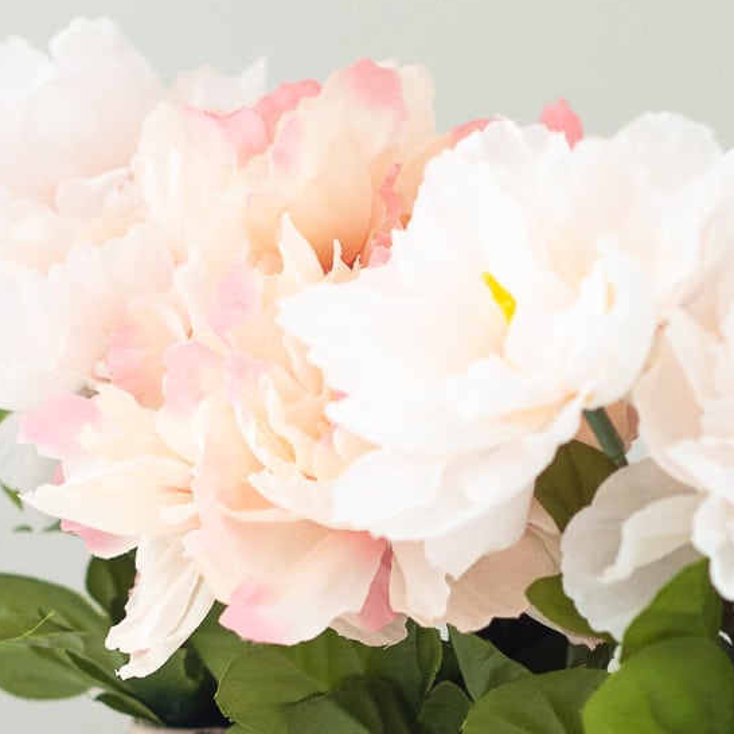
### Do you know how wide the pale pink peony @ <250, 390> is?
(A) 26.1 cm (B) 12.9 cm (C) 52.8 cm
B

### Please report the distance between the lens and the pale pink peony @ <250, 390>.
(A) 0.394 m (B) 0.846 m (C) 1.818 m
B

